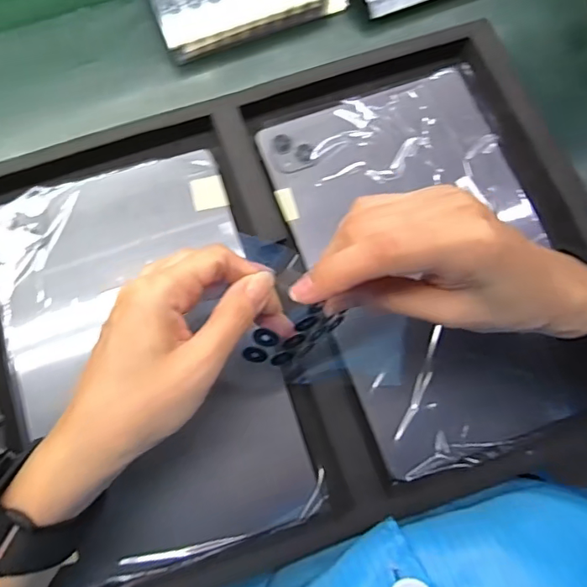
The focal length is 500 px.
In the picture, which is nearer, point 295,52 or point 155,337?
point 155,337

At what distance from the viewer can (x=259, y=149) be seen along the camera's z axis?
0.365 m

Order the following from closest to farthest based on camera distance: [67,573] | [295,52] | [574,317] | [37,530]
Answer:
[37,530], [574,317], [67,573], [295,52]

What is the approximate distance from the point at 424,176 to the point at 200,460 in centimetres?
25.2

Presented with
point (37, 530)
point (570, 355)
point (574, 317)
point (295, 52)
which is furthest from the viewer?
point (295, 52)

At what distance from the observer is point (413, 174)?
0.375 meters

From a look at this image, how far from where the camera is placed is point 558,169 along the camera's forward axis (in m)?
0.374

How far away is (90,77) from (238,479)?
1.062 feet

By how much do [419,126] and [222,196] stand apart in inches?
6.18

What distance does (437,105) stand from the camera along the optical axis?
390 mm

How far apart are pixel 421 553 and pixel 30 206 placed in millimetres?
316

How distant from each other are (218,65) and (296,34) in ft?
0.254

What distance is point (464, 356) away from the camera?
359 mm

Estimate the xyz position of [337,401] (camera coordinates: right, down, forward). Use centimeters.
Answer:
(2.4, 6.5, 32.7)

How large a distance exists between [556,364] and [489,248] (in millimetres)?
181

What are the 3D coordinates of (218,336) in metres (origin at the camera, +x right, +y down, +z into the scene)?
(-0.036, 0.019, 0.235)

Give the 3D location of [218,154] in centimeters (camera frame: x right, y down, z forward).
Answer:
(-5.6, -10.4, 35.9)

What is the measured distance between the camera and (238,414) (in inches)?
13.52

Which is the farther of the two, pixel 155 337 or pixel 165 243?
pixel 165 243

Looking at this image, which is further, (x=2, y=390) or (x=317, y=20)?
(x=317, y=20)

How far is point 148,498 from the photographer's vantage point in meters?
0.328

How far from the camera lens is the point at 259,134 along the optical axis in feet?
1.204

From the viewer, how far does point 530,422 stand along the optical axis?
366mm
